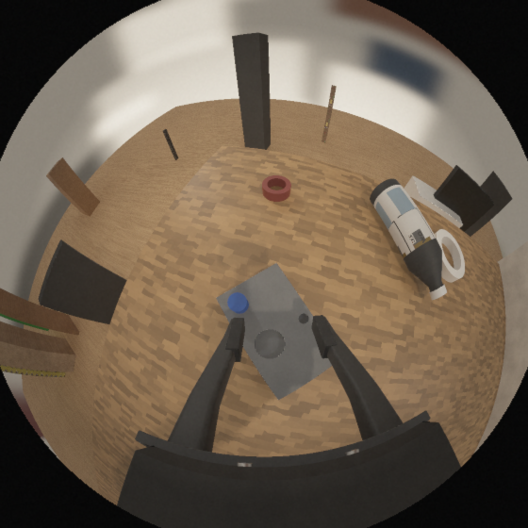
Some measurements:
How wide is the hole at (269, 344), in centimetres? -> Around 3.4 cm
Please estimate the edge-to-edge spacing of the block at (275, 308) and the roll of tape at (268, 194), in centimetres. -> Around 12.1 cm
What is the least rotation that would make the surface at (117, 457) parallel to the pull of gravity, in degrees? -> Around 90 deg
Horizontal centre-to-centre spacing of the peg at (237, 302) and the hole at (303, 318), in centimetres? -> Around 7.5 cm
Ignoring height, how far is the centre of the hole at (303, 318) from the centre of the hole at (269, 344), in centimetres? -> Around 4.8 cm
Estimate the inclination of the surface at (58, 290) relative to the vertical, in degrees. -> Around 0 deg
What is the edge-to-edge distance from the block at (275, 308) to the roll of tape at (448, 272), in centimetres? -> Around 26.9 cm
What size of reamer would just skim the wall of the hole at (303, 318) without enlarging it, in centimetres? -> Around 1.2 cm
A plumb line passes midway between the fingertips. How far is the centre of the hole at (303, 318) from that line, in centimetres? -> Around 3.2 cm
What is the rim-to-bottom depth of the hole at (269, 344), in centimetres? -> Around 0.5 cm
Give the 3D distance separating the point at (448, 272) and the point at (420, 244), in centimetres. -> Around 13.1 cm
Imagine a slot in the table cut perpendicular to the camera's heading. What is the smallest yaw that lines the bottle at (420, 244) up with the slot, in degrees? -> Around 76 deg
